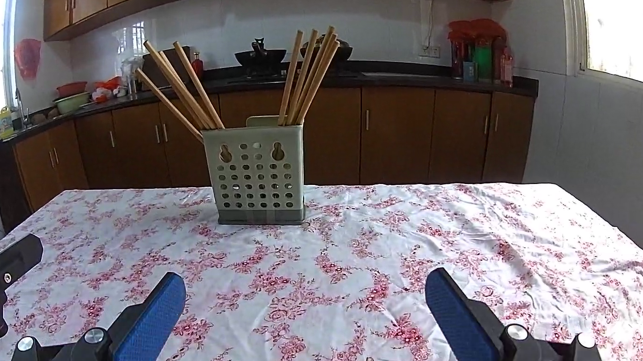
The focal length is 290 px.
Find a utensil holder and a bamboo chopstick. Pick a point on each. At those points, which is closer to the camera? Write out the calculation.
Utensil holder: pixel (255, 163), depth ~ 37.2 cm
Bamboo chopstick: pixel (289, 81), depth ~ 30.2 cm
Compare the depths: 30.2 < 37.2
Closer to the camera: bamboo chopstick
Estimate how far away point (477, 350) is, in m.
0.066
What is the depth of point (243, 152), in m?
0.365
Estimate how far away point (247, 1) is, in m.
1.712
